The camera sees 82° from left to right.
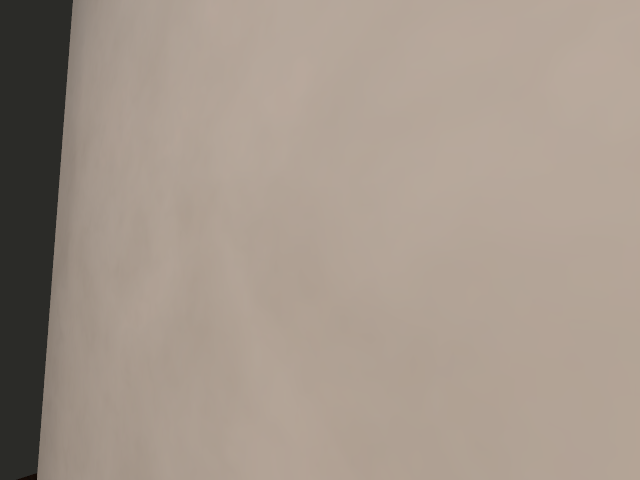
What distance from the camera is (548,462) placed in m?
0.182

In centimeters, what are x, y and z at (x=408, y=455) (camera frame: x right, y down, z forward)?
(5.6, 13.6, 23.4)

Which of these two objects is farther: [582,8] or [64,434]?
[64,434]

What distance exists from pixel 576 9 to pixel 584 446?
0.691 feet

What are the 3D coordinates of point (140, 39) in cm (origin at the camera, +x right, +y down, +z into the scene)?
(-29.5, -32.9, 60.7)

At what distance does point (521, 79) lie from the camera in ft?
0.654

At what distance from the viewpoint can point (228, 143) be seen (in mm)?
402

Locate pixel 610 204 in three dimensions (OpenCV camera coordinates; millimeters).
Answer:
(134, -16, 170)

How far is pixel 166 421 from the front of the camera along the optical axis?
0.471m

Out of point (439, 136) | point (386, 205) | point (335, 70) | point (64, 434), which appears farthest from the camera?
point (64, 434)

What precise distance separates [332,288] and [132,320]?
419 millimetres

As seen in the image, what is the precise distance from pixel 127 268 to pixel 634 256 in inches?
24.52

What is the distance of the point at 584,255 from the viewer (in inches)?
6.93

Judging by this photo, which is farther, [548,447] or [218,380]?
[218,380]

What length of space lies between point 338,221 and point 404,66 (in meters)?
0.117

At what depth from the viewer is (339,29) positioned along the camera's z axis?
0.295 m

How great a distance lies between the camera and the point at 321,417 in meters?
0.287

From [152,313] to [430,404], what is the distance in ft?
1.378

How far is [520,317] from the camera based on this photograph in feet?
0.635

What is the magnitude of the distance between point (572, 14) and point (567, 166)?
0.076 m

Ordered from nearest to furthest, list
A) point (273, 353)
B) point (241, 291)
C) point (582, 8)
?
point (582, 8), point (273, 353), point (241, 291)

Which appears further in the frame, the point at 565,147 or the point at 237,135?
the point at 237,135

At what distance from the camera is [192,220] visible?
1.477 ft
